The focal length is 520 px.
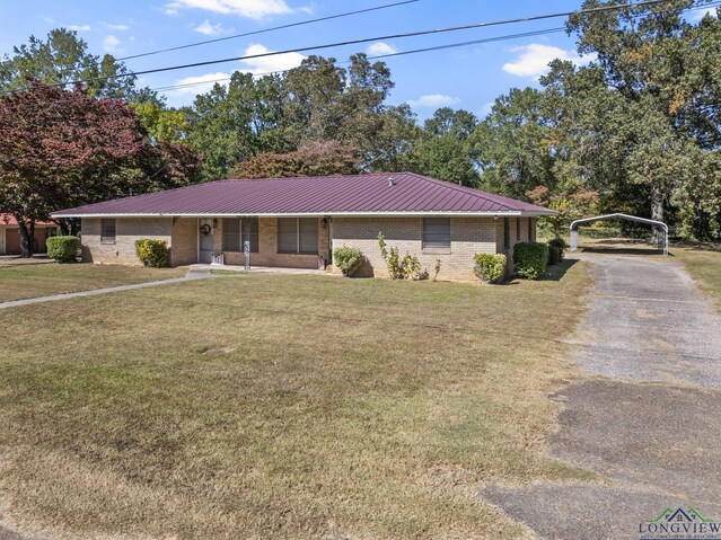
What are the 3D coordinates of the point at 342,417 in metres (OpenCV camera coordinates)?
(-0.18, 1.47, 5.17)

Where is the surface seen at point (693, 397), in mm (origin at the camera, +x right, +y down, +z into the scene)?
(3714, 1423, 5817)

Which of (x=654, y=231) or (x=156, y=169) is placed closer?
(x=156, y=169)

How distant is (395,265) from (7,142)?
70.4 ft

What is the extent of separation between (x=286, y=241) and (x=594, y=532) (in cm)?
1827

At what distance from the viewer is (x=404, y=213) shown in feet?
55.6

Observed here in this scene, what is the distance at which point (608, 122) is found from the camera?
32.5m

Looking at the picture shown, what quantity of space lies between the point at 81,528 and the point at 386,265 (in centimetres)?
1486

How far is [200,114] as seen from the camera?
52.8m

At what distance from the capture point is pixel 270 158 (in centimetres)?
3702

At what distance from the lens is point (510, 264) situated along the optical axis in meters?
18.3

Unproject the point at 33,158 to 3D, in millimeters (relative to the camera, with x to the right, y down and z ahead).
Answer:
(-16178, -5523, 25731)

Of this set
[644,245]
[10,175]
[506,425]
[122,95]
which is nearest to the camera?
[506,425]

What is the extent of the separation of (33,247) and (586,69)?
122ft

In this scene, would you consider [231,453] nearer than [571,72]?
Yes

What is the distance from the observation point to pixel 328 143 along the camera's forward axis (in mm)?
36466

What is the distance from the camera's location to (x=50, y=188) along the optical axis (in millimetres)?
26872

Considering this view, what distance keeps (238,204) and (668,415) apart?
59.7ft

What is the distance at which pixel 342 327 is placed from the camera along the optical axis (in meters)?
9.61

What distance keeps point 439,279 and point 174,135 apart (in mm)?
43036

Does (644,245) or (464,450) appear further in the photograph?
(644,245)

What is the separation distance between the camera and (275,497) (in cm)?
372

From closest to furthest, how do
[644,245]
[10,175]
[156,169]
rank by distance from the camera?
[10,175] → [156,169] → [644,245]
